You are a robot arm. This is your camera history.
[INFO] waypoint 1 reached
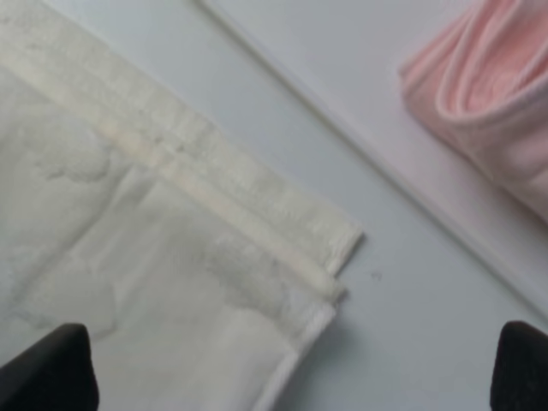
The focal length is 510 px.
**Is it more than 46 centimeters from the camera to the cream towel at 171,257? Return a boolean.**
false

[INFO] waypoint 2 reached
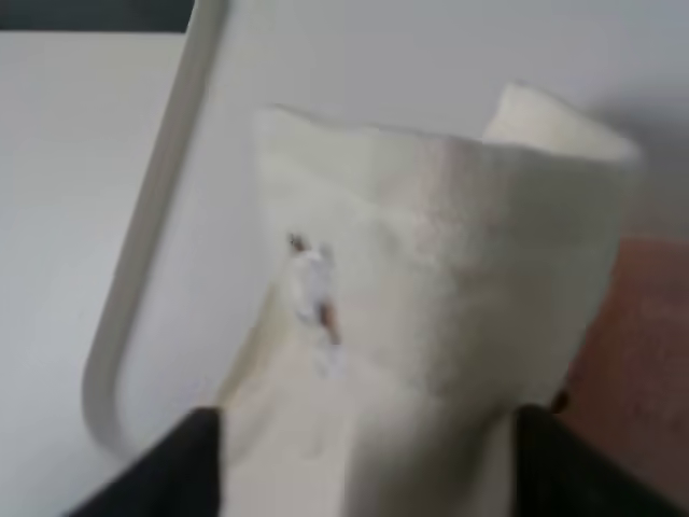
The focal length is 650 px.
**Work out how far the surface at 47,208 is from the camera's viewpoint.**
I'd say 41.2 centimeters.

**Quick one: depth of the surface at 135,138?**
The camera is 37.7 centimeters from the surface at 135,138.

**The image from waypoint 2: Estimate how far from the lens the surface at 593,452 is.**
That's 9.6 centimeters.

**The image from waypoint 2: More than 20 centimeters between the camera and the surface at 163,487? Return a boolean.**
false

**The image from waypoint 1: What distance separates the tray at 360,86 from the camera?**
Around 24.1 centimeters.

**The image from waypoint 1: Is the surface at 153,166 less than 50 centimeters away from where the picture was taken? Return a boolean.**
true

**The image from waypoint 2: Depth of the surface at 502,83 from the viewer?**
Close to 25.6 centimeters.

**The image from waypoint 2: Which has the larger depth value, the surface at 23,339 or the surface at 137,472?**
I think the surface at 23,339.

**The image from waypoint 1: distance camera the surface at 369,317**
Roughly 22.8 centimeters.

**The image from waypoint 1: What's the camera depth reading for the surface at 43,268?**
Around 20.8 centimeters.

